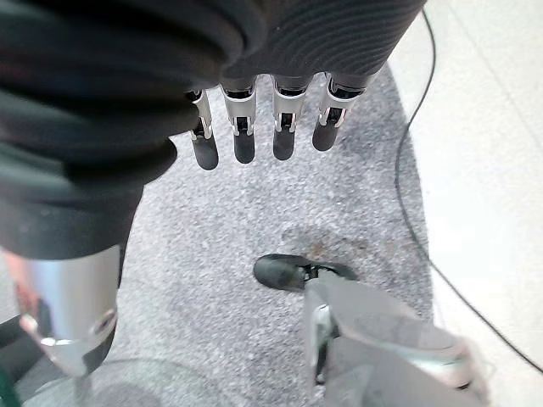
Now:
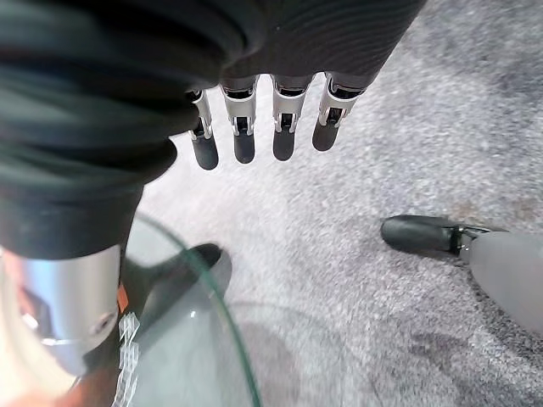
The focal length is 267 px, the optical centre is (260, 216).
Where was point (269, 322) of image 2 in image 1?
[144, 379]
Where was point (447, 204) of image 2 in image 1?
[305, 244]
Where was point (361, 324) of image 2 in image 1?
[237, 366]
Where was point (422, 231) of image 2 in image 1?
[285, 270]
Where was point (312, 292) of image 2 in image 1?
[191, 339]
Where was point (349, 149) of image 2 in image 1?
[225, 192]
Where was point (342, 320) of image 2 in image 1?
[219, 366]
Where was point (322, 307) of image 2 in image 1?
[200, 354]
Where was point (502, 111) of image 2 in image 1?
[343, 167]
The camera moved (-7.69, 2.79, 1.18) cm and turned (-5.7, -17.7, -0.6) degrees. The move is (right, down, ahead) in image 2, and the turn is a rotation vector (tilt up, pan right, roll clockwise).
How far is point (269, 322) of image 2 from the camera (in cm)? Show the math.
Match in image 1: (144, 379)
Lens distortion: small
Without the rotation = (144, 379) rotated by (5.7, 17.7, 0.6) degrees = (235, 333)
Parallax in x = 235 - 269 = -34 px
Pixels from centre = 235 - 260 = -25 px
Depth = (focal length * move right - pixels from centre * move ahead) / parallax = (267 * (-7.69) - (-25) * 1.18) / (-34) = (-2053.23 - (-29.5)) / (-34) = -2023.73 / (-34) = 59.5 cm
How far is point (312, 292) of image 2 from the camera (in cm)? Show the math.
Match in image 1: (191, 339)
Lens distortion: small
Without the rotation = (191, 339) rotated by (5.7, 17.7, 0.6) degrees = (275, 305)
Parallax in x = 275 - 312 = -37 px
Pixels from centre = 275 - 260 = 15 px
Depth = (focal length * move right - pixels from centre * move ahead) / parallax = (267 * (-7.69) - 15 * 1.18) / (-37) = (-2053.23 - 17.7) / (-37) = -2070.93 / (-37) = 56.0 cm
